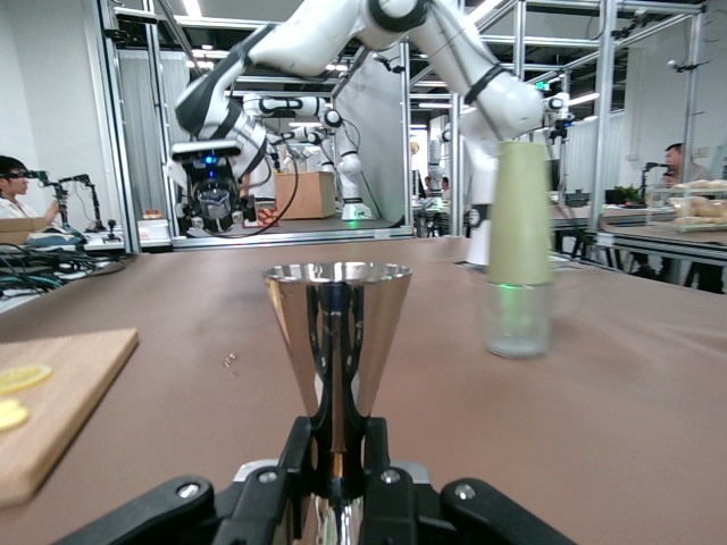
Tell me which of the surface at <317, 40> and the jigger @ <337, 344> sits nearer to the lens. The jigger @ <337, 344>, I think.
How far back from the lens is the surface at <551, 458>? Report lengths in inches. Looks like 12.0 in.
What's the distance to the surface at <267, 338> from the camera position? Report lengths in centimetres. Roughly 58.7 cm from the viewpoint.
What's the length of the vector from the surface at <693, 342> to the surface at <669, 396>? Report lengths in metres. They're about 0.176 m apart.
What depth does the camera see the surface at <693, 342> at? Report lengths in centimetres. Looks like 51.4 cm.
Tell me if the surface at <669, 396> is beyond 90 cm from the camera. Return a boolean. false
